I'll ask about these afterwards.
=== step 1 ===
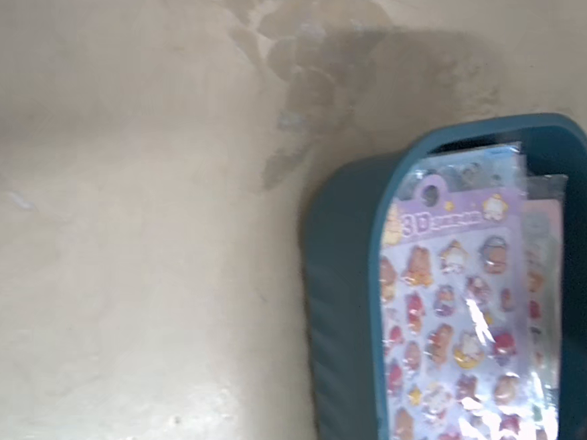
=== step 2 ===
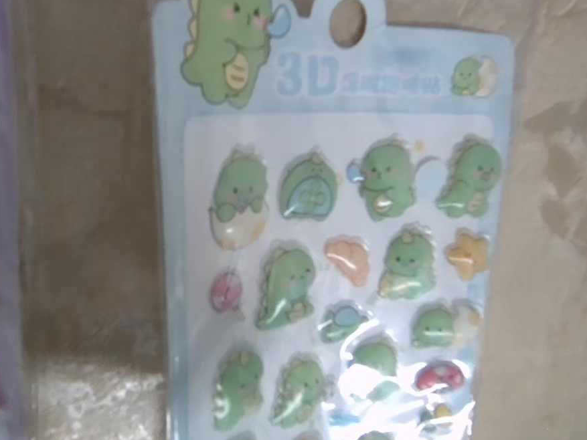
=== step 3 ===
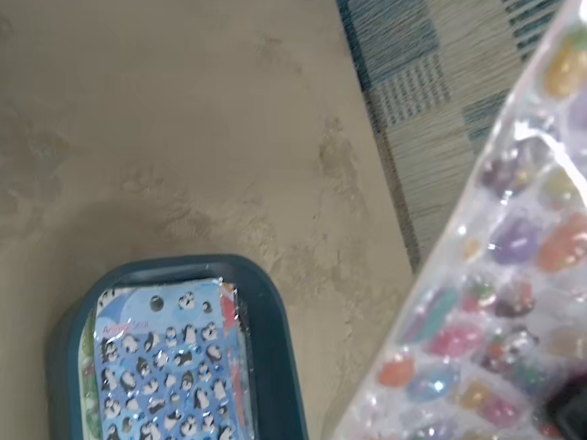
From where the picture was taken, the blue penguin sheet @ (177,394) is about 0.275 meters away.
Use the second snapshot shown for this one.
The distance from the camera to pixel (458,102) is 0.116 meters.
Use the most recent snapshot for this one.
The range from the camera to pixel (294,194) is 0.472 meters.
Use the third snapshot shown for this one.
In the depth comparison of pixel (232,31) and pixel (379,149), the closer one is pixel (232,31).
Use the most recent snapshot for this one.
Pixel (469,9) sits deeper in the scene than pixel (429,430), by 0.478 meters.
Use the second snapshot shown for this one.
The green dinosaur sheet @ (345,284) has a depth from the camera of 0.120 meters.
